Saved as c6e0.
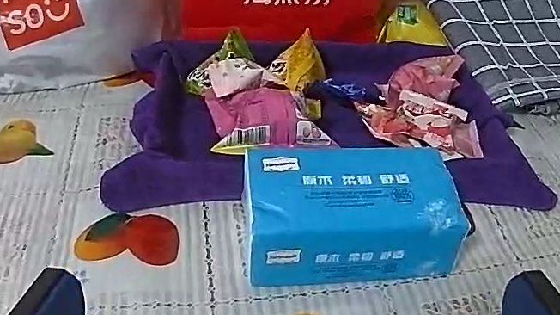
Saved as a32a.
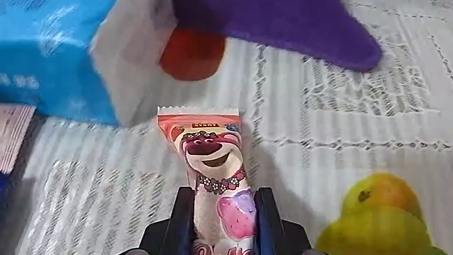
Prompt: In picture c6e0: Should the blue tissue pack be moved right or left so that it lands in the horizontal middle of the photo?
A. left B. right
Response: A.

